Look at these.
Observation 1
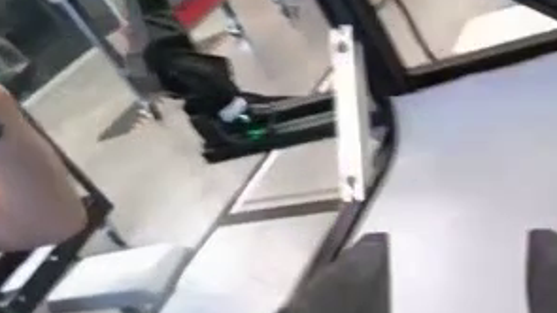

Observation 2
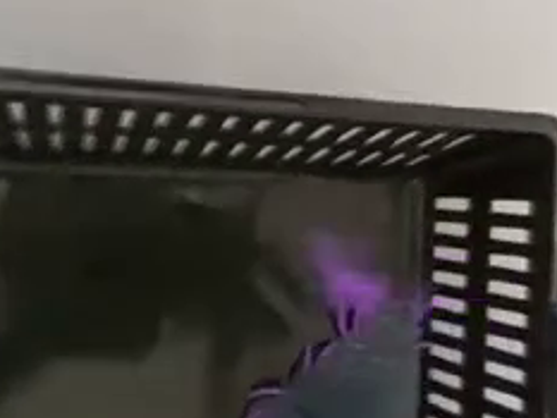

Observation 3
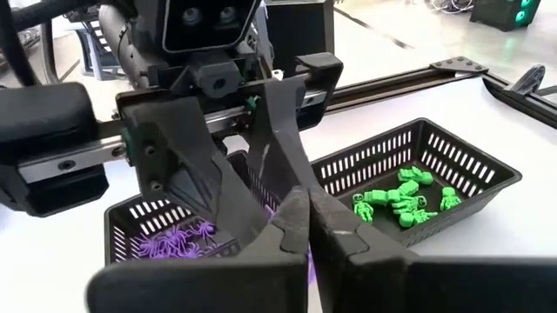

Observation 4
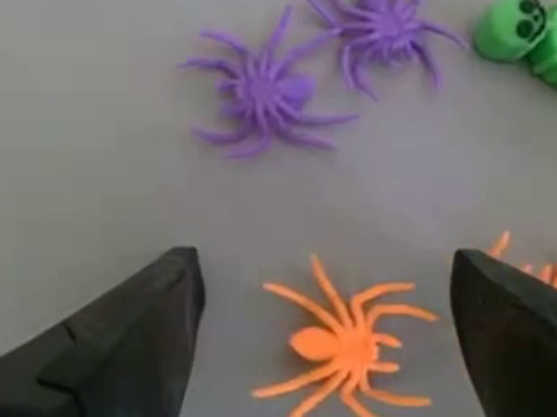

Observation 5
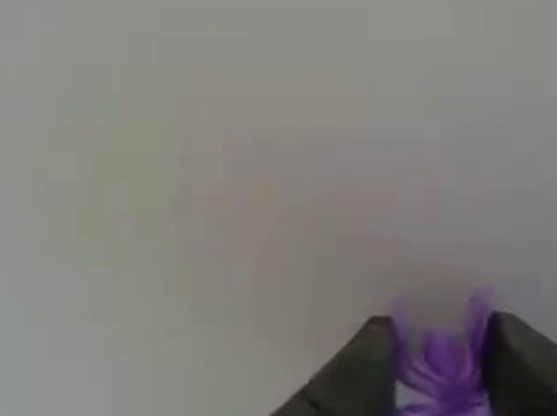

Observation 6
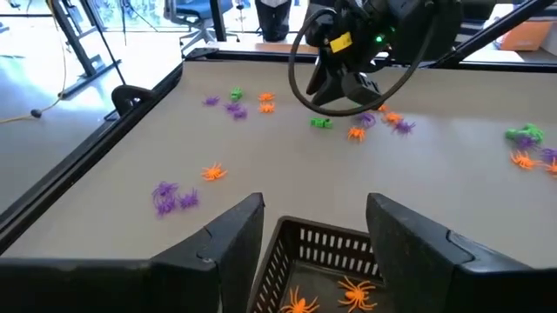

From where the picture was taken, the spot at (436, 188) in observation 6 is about 0.35m away.
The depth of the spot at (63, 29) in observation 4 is 0.10m.
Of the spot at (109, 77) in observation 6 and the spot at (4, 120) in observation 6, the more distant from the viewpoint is the spot at (109, 77) in observation 6.
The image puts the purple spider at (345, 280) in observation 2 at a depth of 0.22m.
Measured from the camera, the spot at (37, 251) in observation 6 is 0.31m away.
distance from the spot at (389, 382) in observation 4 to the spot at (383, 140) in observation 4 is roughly 0.04m
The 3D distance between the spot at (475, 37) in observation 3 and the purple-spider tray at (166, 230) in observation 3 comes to 3.27m.
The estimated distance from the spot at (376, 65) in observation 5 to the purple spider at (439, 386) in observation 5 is 0.05m.
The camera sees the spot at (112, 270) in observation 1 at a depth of 0.91m.
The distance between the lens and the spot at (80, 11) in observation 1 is 3.87m.
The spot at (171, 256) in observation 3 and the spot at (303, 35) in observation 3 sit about 2.13m from each other.
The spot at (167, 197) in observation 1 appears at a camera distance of 3.03m.
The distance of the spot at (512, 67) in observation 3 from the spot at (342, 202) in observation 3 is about 2.59m.
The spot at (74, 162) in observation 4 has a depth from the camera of 0.10m.
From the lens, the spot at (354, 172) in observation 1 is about 0.51m away.
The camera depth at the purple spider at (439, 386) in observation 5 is 0.09m.
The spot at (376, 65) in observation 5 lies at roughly 0.09m from the camera.
